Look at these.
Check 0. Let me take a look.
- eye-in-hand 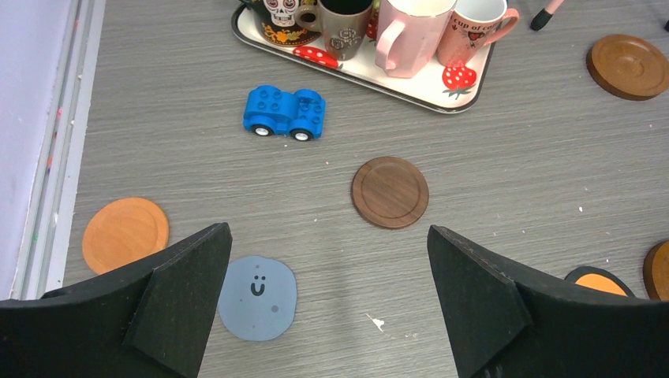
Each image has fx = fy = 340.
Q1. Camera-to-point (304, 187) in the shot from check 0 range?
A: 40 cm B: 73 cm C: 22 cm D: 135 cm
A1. A: 40 cm

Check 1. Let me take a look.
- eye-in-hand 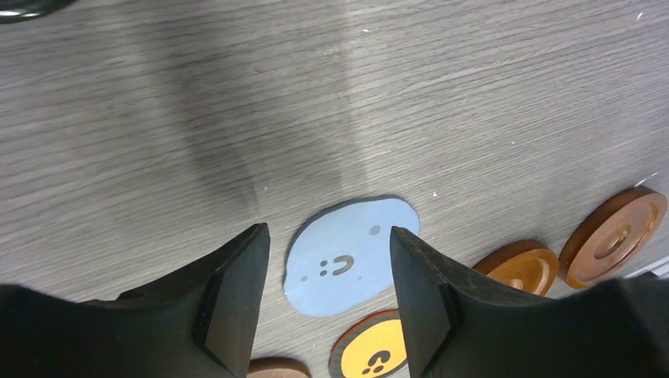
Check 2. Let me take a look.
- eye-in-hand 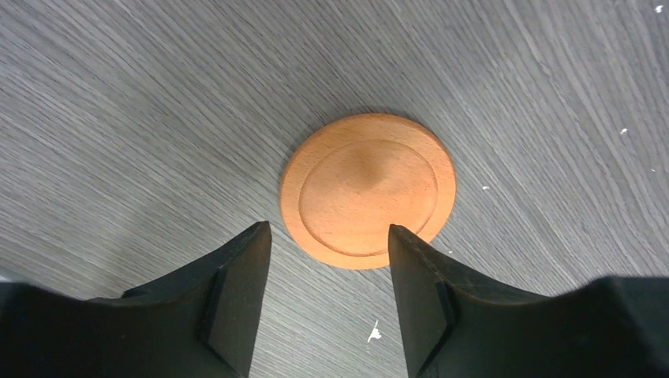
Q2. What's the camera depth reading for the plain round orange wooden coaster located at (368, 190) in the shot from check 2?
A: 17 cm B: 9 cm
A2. A: 17 cm

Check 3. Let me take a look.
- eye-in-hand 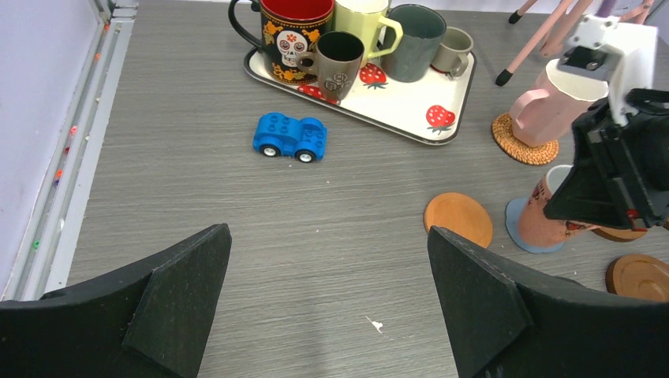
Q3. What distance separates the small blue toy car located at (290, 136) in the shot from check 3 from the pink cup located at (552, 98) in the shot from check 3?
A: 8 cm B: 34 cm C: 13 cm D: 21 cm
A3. B: 34 cm

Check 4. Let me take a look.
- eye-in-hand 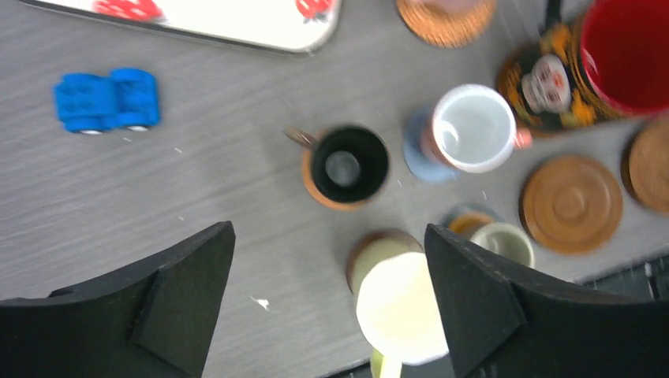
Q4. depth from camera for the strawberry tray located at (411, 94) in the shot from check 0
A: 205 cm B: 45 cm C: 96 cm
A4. B: 45 cm

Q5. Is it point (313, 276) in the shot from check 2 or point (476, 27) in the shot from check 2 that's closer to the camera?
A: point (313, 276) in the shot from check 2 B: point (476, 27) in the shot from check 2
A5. B: point (476, 27) in the shot from check 2

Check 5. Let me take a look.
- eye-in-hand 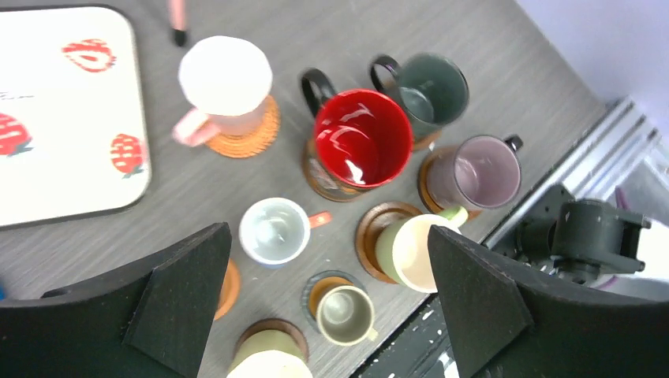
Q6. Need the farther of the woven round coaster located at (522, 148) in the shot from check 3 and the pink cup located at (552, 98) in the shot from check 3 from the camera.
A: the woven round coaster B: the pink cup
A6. A: the woven round coaster

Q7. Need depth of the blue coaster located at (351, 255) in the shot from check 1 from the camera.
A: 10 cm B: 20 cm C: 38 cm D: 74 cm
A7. B: 20 cm

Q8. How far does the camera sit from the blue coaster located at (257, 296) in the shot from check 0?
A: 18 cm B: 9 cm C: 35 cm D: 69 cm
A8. C: 35 cm

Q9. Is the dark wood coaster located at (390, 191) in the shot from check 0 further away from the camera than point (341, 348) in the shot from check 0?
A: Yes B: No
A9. A: Yes

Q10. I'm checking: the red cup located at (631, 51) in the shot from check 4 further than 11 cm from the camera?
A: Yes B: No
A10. A: Yes

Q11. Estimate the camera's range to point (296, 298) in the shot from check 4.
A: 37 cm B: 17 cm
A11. A: 37 cm

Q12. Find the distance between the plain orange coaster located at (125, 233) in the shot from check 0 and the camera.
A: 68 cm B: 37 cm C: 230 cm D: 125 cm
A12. B: 37 cm

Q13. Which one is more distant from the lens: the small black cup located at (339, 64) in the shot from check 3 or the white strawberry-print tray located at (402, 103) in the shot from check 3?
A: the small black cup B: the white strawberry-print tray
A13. B: the white strawberry-print tray

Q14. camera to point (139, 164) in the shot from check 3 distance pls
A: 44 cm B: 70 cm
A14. A: 44 cm

